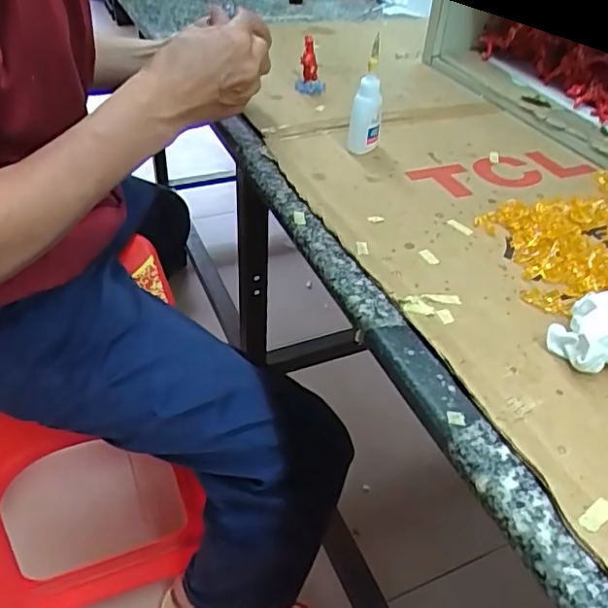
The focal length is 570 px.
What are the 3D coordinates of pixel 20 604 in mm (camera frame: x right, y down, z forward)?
(-390, 414, 787)

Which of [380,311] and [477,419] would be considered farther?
[380,311]

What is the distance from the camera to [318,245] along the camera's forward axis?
41.0 cm

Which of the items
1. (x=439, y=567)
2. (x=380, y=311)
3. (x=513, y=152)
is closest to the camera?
(x=380, y=311)

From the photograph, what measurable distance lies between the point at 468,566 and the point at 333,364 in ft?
1.48

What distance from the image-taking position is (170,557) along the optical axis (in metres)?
0.82

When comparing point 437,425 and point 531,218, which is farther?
point 531,218

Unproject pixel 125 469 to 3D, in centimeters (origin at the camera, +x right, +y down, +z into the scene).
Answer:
(-33.5, 31.1, 107.2)

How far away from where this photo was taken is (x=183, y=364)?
55.1 centimetres

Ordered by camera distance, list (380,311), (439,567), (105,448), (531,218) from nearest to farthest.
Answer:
1. (380,311)
2. (531,218)
3. (439,567)
4. (105,448)

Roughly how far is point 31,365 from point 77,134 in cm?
22.4

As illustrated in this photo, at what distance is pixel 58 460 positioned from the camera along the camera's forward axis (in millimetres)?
1103

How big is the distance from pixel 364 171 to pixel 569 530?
0.32 meters

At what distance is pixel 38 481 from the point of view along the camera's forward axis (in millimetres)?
1089

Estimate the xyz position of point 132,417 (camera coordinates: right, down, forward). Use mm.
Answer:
(-159, 105, 531)

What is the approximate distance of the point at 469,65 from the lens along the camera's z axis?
711 millimetres

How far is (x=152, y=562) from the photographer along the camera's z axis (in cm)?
81.5

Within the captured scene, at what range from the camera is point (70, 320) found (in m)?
0.52

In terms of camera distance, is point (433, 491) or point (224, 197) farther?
point (224, 197)

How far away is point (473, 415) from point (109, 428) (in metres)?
0.37

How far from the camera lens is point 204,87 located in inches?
15.77

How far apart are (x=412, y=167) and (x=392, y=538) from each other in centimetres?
75.6

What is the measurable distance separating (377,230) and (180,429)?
271mm
